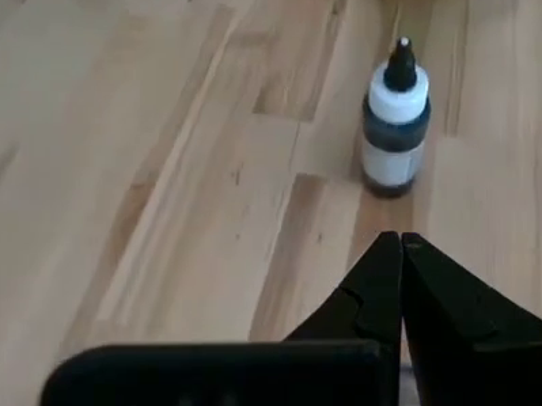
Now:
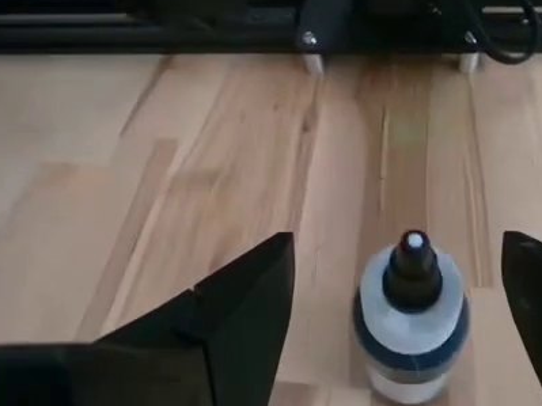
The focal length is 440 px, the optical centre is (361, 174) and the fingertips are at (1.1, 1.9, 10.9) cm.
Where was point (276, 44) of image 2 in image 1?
out of view
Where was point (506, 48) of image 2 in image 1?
out of view
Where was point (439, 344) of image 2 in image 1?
[412, 118]
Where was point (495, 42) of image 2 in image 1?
out of view
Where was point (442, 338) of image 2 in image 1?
[414, 114]
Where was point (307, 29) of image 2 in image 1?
out of view
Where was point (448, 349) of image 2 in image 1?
[418, 126]
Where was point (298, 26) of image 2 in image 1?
out of view
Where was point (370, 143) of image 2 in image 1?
[383, 30]
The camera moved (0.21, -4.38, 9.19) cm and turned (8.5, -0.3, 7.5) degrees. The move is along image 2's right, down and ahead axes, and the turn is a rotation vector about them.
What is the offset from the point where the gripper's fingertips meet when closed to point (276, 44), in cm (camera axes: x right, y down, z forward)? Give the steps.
In image 1: out of view, so can't triangulate
Depth ~ 31.7 cm
Right of the camera = (x - centre x) * depth / focal length = (276 - 361) * 31.7 / 440 = -6.1 cm
Down from the camera = (y - centre y) * depth / focal length = (44 - 174) * 31.7 / 440 = -9.4 cm
From the fingertips = (right, down, depth) - fingertips = (-6.1, -9.4, 31.7) - (1.1, 1.9, 10.9) = (-7.2, -11.3, 20.8) cm
Between the fingers? no
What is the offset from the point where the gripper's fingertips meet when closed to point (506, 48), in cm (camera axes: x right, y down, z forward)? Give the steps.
In image 1: out of view, so can't triangulate
Depth ~ 29.6 cm
Right of the camera = (x - centre x) * depth / focal length = (506 - 361) * 29.6 / 440 = 9.8 cm
Down from the camera = (y - centre y) * depth / focal length = (48 - 174) * 29.6 / 440 = -8.5 cm
From the fingertips = (right, down, depth) - fingertips = (9.8, -8.5, 29.6) - (1.1, 1.9, 10.9) = (8.7, -10.4, 18.7) cm
Between the fingers? no
